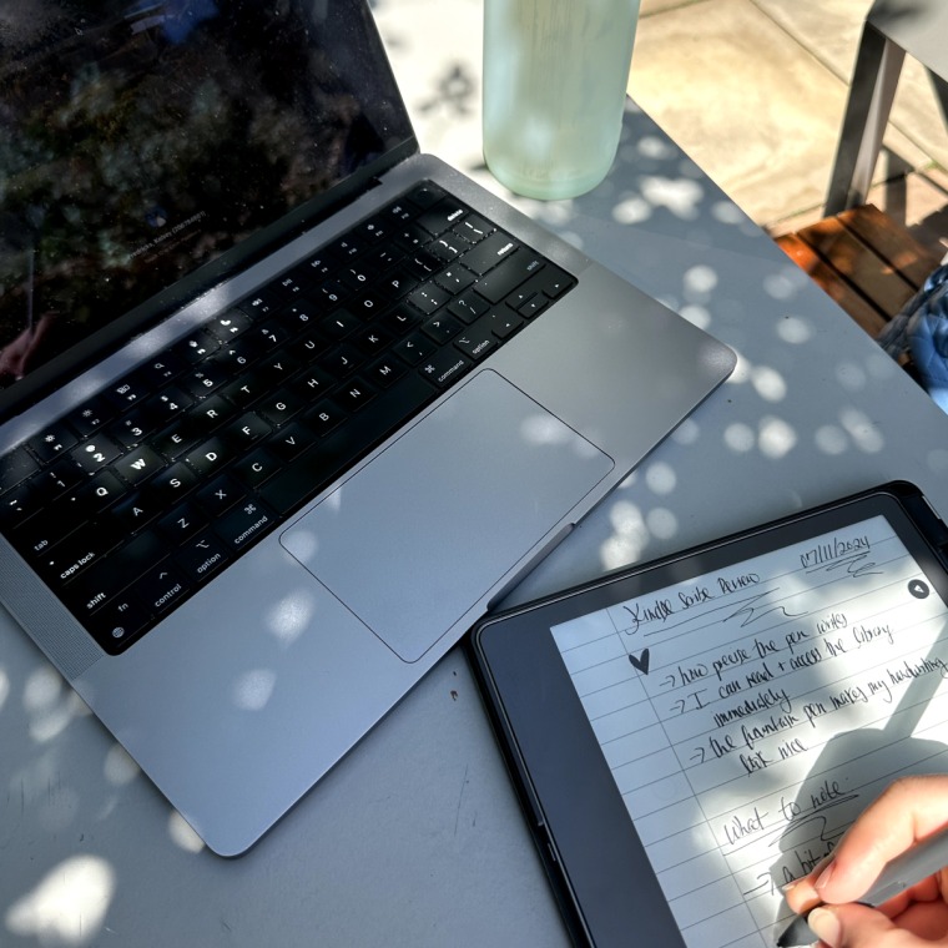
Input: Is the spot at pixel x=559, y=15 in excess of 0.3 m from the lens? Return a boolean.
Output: True
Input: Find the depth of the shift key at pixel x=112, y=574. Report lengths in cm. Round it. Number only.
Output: 54
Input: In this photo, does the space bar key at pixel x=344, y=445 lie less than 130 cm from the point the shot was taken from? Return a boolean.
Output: True
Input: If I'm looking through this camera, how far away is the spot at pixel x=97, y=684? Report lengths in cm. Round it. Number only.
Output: 52
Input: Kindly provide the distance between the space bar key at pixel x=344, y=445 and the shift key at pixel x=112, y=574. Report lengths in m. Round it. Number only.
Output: 0.11
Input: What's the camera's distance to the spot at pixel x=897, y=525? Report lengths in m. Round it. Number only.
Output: 0.56
